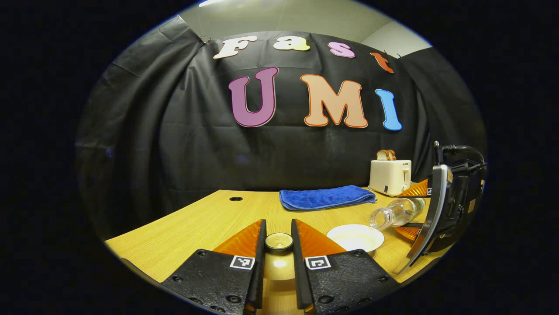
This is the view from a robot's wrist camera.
Tell me the depth offset from the open teacup at (354, 237) to the white toaster at (390, 176). Use inches.
Just about 8.5 inches.
Using depth, how far is the white toaster at (390, 176) from the open teacup at (354, 237) (inches)?
I get 14.6 inches.
nearer the camera? the wooden table at (205, 218) or the folded blue towel at (325, 197)
The wooden table sits closer.
If I'm looking through this camera, how far away is the spot at pixel (318, 61) (inches)?
About 22.5 inches from the camera.
Measure the wooden table at (205, 218) to the teacup lid at (279, 241), straight line. Use inches.
~11.3 inches
How far into the scene is the teacup lid at (279, 241), counting from the camera (inches)?
About 4.1 inches from the camera.
Find the distance between the spot at pixel (321, 258) and the camera. Use inches.
I'd say 2.5 inches.
Let me know the depth of the spot at pixel (219, 110). Use inches.
Approximately 23.7 inches.
